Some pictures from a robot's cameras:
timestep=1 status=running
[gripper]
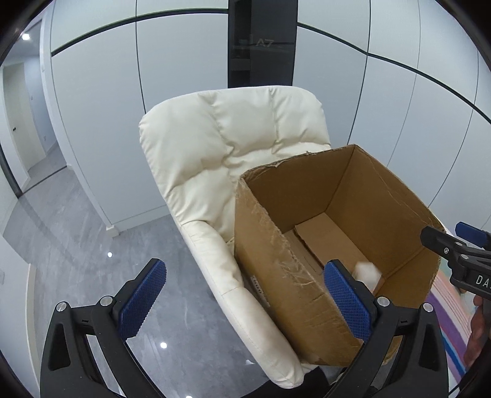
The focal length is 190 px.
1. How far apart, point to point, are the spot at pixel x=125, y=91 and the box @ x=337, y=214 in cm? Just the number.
85.3
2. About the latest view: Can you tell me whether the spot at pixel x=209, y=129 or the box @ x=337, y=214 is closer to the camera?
spot at pixel x=209, y=129
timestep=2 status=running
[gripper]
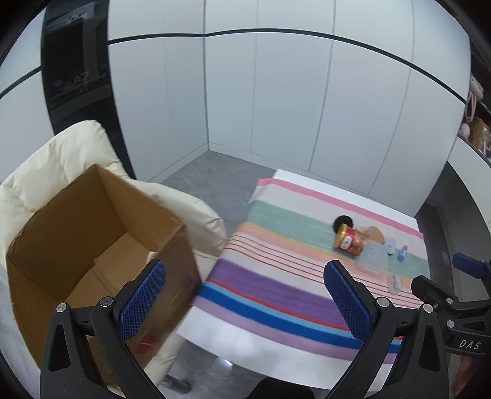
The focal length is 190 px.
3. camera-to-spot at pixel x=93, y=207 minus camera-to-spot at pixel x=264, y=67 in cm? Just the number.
-62.7
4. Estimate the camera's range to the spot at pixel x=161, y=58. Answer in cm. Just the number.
78.8
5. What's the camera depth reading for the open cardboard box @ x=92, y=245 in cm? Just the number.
33.6
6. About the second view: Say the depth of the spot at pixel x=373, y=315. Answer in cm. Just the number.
5.3
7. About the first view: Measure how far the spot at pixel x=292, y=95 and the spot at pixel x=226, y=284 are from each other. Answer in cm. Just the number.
48.6
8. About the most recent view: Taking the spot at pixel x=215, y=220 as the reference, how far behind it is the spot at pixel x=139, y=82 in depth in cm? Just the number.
38.8
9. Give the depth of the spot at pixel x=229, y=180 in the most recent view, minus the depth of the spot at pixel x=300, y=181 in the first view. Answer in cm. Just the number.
99.3
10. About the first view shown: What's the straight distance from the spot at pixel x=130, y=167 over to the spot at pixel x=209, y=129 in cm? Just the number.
59.6
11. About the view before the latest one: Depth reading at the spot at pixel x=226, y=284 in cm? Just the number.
24.4
